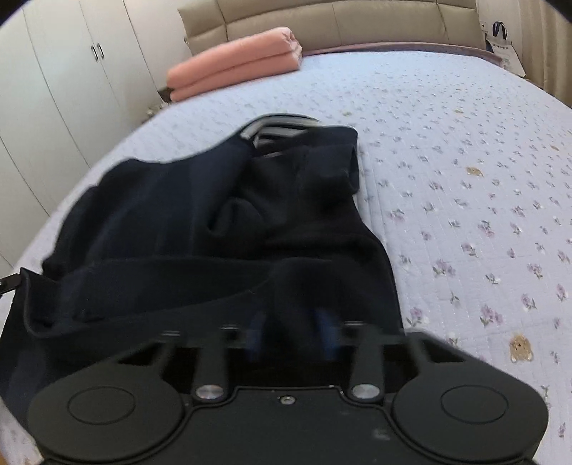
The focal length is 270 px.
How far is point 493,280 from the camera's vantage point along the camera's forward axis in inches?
6.41

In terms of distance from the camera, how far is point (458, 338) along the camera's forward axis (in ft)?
0.470

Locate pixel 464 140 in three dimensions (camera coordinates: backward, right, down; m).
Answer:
(-0.312, 0.261, -0.162)

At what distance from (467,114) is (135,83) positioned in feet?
6.614

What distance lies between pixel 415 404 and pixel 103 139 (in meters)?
1.831

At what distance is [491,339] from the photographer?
134 mm

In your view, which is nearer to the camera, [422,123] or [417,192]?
[417,192]

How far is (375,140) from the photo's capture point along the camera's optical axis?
0.350 meters

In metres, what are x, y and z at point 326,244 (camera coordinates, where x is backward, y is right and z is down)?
(-0.203, 0.027, -0.002)

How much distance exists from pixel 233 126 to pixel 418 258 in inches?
19.27

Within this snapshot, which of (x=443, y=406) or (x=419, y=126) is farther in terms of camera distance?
(x=419, y=126)

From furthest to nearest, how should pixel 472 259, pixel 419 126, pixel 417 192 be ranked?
pixel 419 126 > pixel 417 192 > pixel 472 259

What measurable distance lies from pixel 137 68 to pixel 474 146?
211.8 cm

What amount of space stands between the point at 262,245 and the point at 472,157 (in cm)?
29.7

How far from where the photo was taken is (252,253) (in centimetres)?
21.2

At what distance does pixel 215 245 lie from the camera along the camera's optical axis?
20.2cm

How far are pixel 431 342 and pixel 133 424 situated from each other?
0.089 m

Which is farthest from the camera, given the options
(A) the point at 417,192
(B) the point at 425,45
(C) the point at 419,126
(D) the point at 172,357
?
(B) the point at 425,45

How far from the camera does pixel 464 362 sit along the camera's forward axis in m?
0.063

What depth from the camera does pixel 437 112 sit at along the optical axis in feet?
1.320

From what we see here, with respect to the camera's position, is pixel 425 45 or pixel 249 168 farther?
pixel 425 45

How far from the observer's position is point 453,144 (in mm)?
307

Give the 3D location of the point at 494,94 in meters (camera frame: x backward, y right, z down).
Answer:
(-0.472, 0.561, -0.421)
